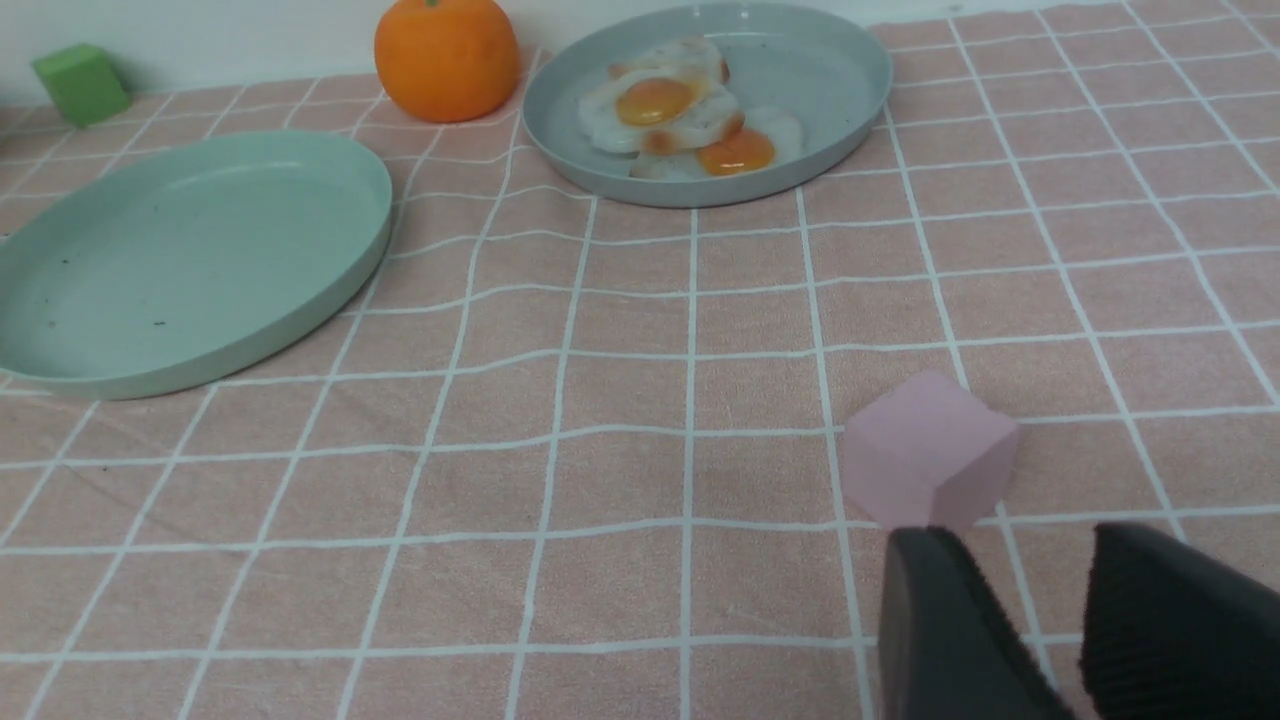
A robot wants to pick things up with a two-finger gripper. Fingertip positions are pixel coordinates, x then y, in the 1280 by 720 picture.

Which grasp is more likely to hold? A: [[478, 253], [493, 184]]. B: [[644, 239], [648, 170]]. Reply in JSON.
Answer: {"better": "B", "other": "misses"}

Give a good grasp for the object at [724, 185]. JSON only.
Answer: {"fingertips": [[702, 174], [712, 239]]}

